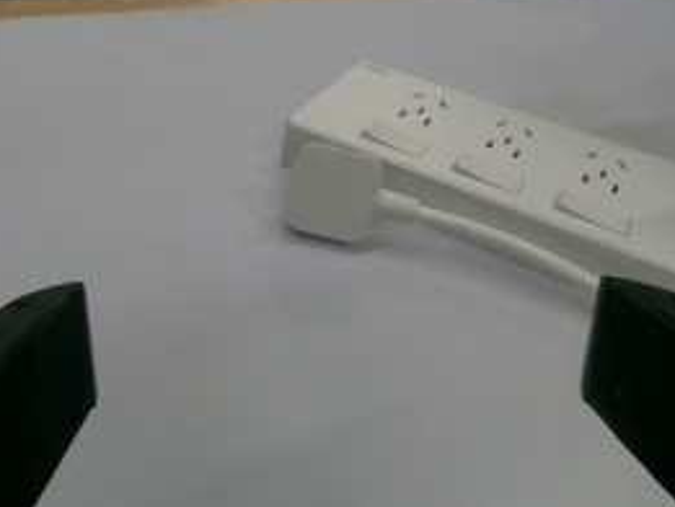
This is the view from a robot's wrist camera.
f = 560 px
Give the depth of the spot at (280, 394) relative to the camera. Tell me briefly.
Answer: 7 in, roughly.
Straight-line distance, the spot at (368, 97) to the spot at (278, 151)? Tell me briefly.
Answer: Best guess: 2 in.
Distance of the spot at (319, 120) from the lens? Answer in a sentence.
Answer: I'd estimate 10 in.
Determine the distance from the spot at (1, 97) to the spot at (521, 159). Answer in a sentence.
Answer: I'd say 11 in.
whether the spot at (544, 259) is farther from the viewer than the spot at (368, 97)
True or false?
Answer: False
